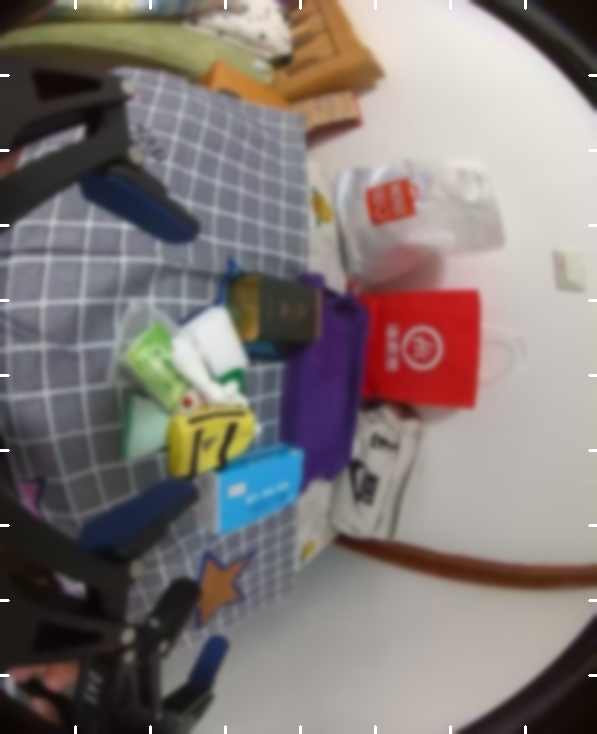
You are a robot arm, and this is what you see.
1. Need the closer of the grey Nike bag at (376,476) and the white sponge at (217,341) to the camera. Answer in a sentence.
Comparing the grey Nike bag at (376,476) with the white sponge at (217,341), the nearer to the camera is the white sponge.
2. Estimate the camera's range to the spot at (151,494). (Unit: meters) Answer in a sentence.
In camera coordinates, the spot at (151,494) has a depth of 0.091m.
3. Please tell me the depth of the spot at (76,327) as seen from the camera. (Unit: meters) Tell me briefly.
The spot at (76,327) sits 0.212m from the camera.
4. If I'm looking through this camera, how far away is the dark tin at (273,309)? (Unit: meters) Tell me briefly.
The camera depth at the dark tin at (273,309) is 0.322m.
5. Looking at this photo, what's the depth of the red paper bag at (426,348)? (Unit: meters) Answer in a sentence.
The red paper bag at (426,348) is at a depth of 0.498m.
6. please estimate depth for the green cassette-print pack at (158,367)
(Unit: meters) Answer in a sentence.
The distance between the lens and the green cassette-print pack at (158,367) is 0.249m.
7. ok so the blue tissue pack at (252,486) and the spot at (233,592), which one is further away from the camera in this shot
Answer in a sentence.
Of the blue tissue pack at (252,486) and the spot at (233,592), the more remote from the camera is the spot at (233,592).
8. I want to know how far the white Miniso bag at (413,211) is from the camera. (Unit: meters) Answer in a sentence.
The white Miniso bag at (413,211) lies at roughly 0.395m from the camera.
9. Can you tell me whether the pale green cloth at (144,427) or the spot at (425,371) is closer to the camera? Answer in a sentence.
From the camera's viewpoint, the closer of the pale green cloth at (144,427) and the spot at (425,371) is the pale green cloth at (144,427).
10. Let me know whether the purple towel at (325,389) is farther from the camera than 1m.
no
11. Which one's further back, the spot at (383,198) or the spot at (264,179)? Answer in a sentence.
Of the spot at (383,198) and the spot at (264,179), the camera is farther from the spot at (383,198).
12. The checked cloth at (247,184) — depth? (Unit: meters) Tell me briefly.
The camera depth at the checked cloth at (247,184) is 0.346m.
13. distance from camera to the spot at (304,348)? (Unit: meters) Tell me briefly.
The spot at (304,348) sits 0.414m from the camera.
